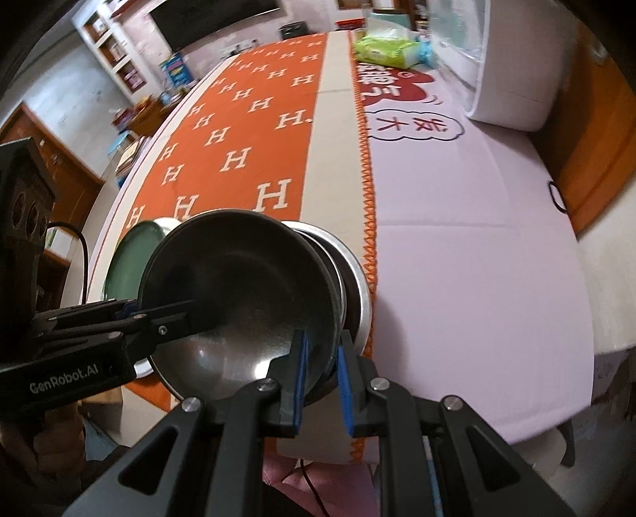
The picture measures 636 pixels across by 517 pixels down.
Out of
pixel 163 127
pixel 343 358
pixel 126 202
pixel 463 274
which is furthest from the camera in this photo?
pixel 163 127

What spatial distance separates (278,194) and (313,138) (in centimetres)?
10.9

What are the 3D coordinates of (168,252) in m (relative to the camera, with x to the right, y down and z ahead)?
(-0.084, -0.012, 0.116)

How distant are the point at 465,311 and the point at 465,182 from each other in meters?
0.156

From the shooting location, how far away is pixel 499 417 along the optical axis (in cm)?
14.7

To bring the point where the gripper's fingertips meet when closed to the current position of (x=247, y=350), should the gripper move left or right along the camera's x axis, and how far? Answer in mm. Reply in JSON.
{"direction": "left", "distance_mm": 47}

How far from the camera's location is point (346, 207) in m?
0.254

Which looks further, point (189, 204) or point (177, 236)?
point (189, 204)

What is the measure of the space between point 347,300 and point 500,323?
6.05 inches

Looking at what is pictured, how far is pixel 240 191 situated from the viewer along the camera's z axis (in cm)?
29.8

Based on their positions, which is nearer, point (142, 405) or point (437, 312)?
point (437, 312)

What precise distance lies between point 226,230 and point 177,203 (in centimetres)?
27.9

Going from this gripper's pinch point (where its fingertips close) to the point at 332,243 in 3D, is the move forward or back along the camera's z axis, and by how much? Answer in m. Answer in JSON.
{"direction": "forward", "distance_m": 0.053}

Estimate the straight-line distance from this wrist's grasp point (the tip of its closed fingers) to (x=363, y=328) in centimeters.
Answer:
3.9

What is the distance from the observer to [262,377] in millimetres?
138

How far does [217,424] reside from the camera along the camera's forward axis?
0.060 meters

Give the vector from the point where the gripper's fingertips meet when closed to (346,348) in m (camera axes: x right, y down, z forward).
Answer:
(0.011, -0.004, -0.027)

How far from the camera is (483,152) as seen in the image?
0.248 m

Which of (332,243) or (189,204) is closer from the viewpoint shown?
(332,243)

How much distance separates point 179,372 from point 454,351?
210 millimetres

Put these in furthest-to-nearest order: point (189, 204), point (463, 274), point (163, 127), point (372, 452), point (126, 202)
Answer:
point (163, 127) → point (126, 202) → point (189, 204) → point (463, 274) → point (372, 452)

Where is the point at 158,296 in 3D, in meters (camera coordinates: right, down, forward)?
(-0.096, 0.014, 0.121)

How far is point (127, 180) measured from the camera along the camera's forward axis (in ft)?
1.408

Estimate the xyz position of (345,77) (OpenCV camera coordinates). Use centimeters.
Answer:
(5.3, -40.0, 37.5)

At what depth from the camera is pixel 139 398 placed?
222 mm

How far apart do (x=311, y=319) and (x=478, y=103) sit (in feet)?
1.183

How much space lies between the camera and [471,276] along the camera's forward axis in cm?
20.0
